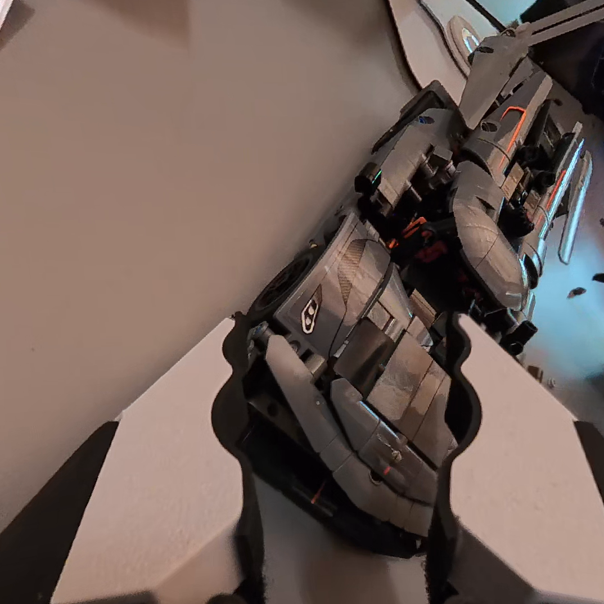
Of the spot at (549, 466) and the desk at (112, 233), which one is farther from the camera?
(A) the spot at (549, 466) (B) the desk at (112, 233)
B
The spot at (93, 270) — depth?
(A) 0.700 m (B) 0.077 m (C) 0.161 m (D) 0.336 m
C
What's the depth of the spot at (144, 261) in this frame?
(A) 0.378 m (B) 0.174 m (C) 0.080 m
B
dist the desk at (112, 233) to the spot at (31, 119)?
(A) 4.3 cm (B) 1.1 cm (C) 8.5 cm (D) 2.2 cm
A
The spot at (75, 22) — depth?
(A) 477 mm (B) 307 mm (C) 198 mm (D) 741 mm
C
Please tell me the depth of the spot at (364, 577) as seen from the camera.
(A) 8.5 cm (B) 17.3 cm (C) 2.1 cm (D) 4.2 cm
B
